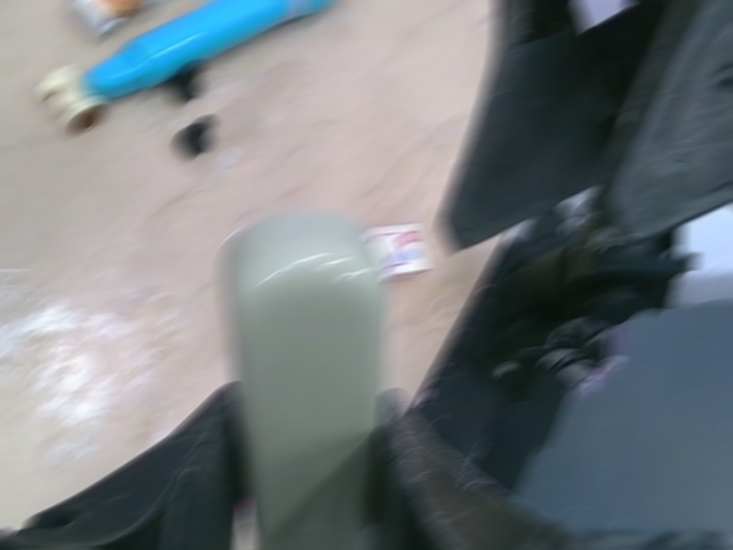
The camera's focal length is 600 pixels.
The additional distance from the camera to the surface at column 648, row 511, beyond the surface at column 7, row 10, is 169 mm.
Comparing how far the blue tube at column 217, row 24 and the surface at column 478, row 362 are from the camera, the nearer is the blue tube at column 217, row 24.
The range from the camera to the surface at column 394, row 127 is 521 mm.
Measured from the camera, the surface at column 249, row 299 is 96 mm away.
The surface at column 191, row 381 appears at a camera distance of 383 mm.
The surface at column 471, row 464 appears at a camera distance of 467 mm.
